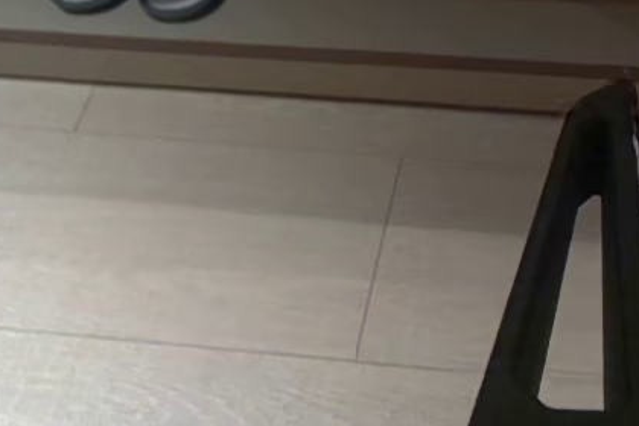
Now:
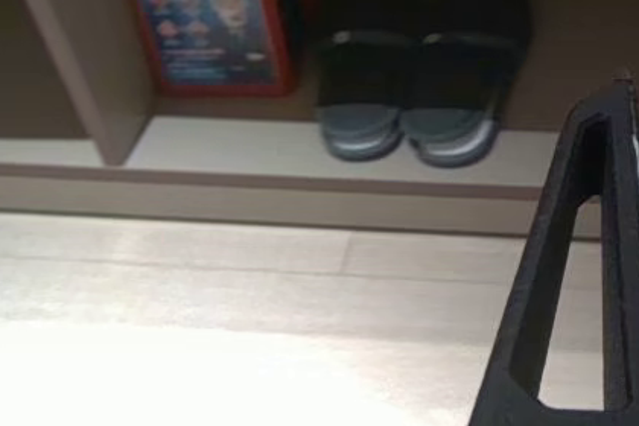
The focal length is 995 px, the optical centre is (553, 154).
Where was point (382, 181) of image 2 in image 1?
[111, 36]
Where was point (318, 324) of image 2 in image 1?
[41, 183]
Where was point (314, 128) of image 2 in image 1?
out of view
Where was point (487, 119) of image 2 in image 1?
out of view
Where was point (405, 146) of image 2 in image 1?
out of view
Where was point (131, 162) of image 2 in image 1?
out of view
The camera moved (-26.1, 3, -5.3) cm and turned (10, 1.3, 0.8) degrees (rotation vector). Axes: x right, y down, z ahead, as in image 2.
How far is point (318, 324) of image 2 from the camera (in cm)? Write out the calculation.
Same point in image 1: (41, 183)
Lens distortion: small
With the camera's turn undone = (41, 183) rotated by (-10, -1.3, -0.8) degrees = (2, 369)
Shift in x = 2 - 318 = -316 px
Pixels from centre = 2 - 553 = -551 px
Depth = (focal length × move right - pixels from centre × move ahead) / shift = (995 × (-26.1) - (-551) × (-5.3)) / (-316) = (-25969.5 - 2920.3) / (-316) = -28889.8 / (-316) = 91.4 cm
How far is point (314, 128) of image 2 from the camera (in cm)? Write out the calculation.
Same point in image 1: out of view, so can't triangulate
Depth by eye ≈ 97.2 cm
